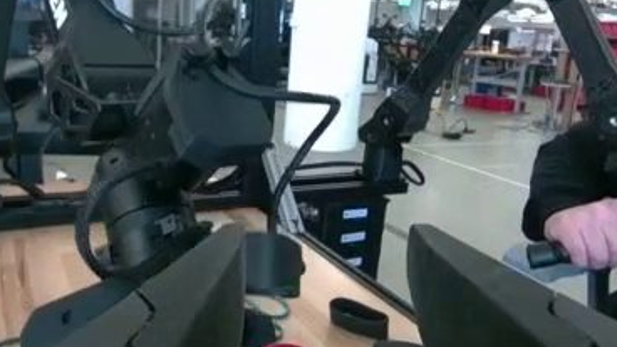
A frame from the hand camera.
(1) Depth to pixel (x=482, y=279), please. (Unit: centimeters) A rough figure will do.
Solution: Roughly 8 centimeters.
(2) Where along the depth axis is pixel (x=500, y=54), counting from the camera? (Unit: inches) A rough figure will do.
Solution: Roughly 187 inches.
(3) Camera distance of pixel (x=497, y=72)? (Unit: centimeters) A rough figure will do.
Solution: Roughly 479 centimeters.
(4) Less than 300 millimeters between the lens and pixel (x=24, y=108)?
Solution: No.
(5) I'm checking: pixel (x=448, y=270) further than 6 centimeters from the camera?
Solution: Yes.
